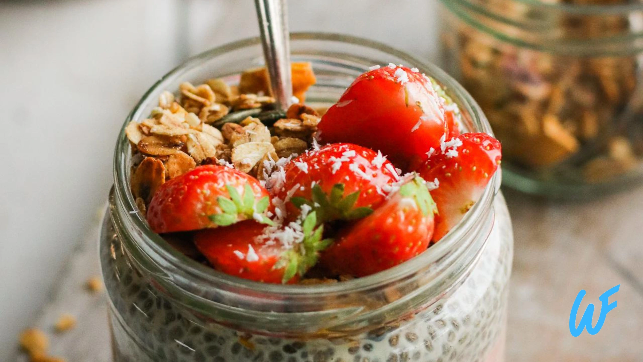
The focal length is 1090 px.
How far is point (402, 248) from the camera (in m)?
0.222
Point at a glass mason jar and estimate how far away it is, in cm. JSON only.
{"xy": [309, 313], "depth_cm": 22.2}
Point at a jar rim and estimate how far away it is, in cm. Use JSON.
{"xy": [294, 290], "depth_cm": 21.8}
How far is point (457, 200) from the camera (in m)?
0.234
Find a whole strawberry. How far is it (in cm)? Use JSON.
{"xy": [390, 116], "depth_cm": 23.9}
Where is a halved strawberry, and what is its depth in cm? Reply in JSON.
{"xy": [263, 250], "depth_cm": 22.2}
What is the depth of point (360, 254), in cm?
22.3
